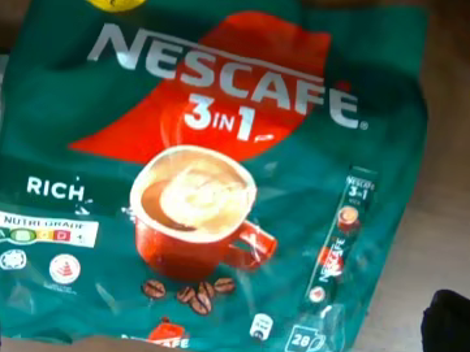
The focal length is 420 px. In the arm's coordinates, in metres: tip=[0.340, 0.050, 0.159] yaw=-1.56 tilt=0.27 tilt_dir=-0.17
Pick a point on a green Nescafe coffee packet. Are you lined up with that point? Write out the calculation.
Green Nescafe coffee packet: pixel (208, 152)
Where the gripper would land: (206, 196)
Offset right in the image ~ 0.000 m
Offset up in the image ~ 0.021 m
Image right, in the arm's axes = (cos(yaw), sin(yaw)) = (cos(-1.56), sin(-1.56)) = (0.011, -1.000)
Image up, in the arm's axes = (-sin(yaw), cos(yaw)) = (1.000, 0.011)
Move = offset right * image right + offset up * image up = 0.000 * (0.011, -1.000) + 0.021 * (1.000, 0.011) = (0.021, 0.000) m
Goal = tip + move = (0.340, 0.050) + (0.021, 0.000) = (0.361, 0.050) m
Distance to move = sqrt(0.021**2 + 0.000**2) = 0.021 m
Lined up (within 0.02 m)? 0.021 >= 0.02, so no
